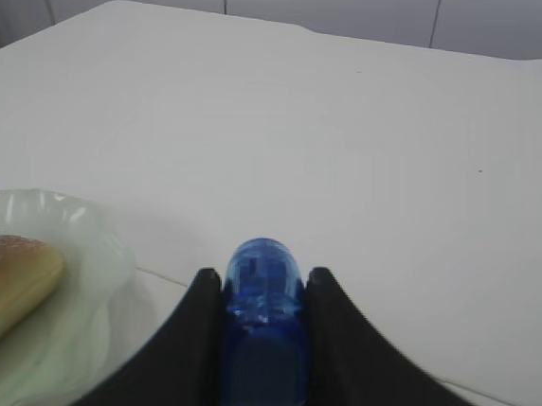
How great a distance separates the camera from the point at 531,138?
0.529 metres

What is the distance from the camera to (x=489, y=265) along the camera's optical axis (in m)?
0.380

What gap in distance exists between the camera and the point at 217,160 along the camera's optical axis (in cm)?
49.8

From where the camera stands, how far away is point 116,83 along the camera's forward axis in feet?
2.123

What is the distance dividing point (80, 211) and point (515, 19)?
0.800 metres

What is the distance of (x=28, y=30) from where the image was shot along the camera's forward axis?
1247 millimetres

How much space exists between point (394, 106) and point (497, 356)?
1.161 ft

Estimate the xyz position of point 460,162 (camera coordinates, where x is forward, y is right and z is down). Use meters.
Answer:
(0.493, 0.200, -0.043)

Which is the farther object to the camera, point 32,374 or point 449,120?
point 449,120

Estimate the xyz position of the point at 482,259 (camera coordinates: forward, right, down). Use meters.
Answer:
(0.385, 0.172, 0.046)

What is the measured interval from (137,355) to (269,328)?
0.091ft

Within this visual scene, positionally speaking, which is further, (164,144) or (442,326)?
(164,144)

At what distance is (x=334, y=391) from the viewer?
0.078m

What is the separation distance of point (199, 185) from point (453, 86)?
15.27 inches

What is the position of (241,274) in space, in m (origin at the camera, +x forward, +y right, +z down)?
(0.113, -0.007, 0.017)

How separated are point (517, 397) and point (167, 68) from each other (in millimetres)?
592

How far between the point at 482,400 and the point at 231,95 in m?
0.459

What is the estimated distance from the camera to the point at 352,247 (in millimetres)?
395

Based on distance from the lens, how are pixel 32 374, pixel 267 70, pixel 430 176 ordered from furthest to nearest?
pixel 267 70, pixel 430 176, pixel 32 374

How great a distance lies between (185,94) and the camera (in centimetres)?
62.2

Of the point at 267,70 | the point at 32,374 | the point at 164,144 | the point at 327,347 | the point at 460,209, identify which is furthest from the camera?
the point at 267,70

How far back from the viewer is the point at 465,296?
0.355 meters

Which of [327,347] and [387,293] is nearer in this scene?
[327,347]
